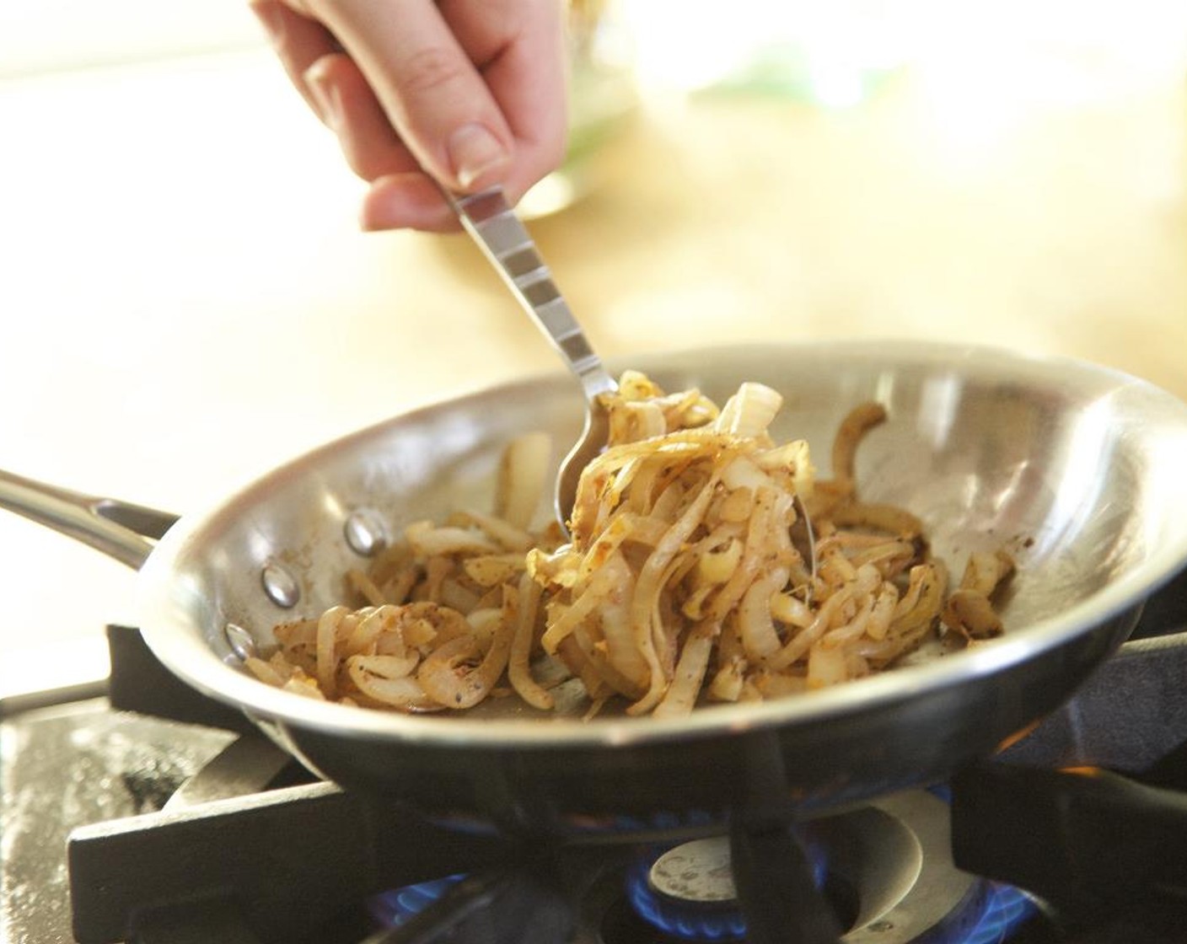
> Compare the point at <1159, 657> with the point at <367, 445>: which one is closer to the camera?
the point at <1159, 657>
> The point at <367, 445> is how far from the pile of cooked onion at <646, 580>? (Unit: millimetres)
124 millimeters
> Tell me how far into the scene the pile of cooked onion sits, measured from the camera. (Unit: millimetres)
539 millimeters
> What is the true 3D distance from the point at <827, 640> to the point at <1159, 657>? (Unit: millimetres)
75 millimeters
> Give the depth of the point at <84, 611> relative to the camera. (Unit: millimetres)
696 millimeters
